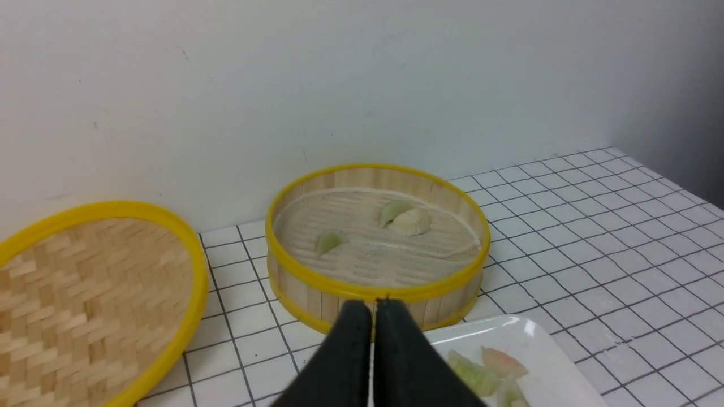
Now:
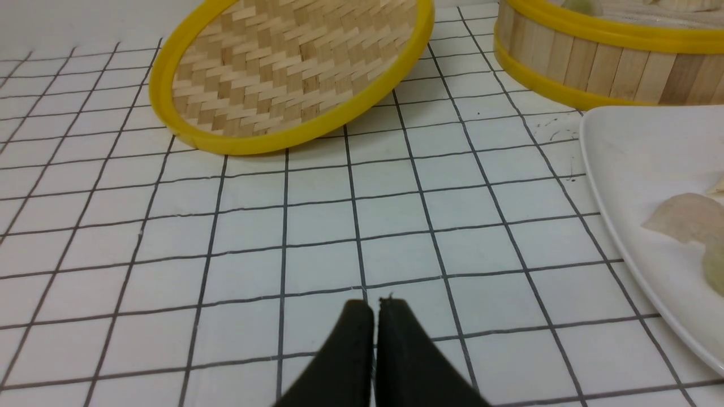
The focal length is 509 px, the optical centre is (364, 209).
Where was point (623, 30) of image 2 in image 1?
[353, 291]
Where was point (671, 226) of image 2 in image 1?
out of view
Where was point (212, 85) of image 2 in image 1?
out of view
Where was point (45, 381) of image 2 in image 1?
out of view
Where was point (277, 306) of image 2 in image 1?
out of view
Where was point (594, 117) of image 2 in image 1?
hidden
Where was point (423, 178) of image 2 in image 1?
out of view
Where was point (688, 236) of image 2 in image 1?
out of view
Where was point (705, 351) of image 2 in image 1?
out of view
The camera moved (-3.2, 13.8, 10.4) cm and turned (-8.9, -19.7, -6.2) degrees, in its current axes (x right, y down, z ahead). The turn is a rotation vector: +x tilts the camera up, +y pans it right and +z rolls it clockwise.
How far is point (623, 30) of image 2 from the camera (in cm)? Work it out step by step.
Same point in image 1: (353, 291)
Lens distortion: small
With the camera's turn undone = (353, 291) rotated by (8.9, 19.7, 6.2) degrees = (528, 221)
Shift in y = 221 - 30 = 191 px
Pixels from centre = 221 - 209 = 12 px
Depth = (focal length · move down - pixels from centre · move ahead) / shift = (509 · 13.8 - 12 · 10.4) / 191 = (7024.2 - 124.8) / 191 = 6899.4 / 191 = 36.1 cm
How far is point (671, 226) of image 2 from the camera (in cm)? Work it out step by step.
Same point in image 1: out of view, so can't triangulate
Depth ≈ 30.2 cm
